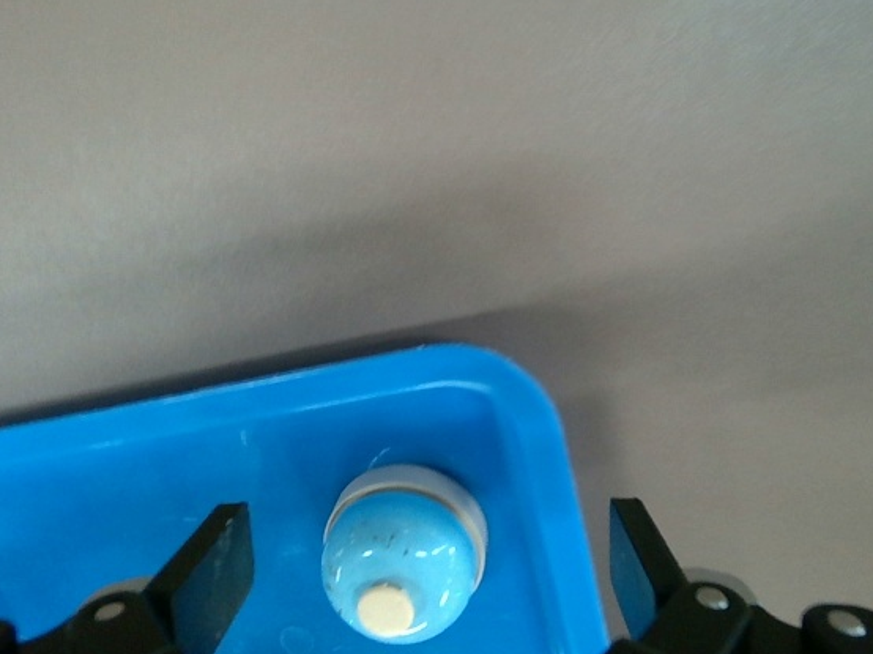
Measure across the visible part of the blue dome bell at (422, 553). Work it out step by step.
Real size ≈ 6.1 cm
Edges: (322, 553), (486, 553)
Size in pixels = 486 - 322 = 164 px
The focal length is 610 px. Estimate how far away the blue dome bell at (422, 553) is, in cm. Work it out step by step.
Distance = focal length * real size / size in pixels = 610 * 6.1 / 164 = 22.7 cm
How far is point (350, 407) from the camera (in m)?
0.238
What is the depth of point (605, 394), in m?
0.227
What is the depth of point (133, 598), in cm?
10.8
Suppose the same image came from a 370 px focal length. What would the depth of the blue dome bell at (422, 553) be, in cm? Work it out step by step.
Distance = focal length * real size / size in pixels = 370 * 6.1 / 164 = 13.8 cm
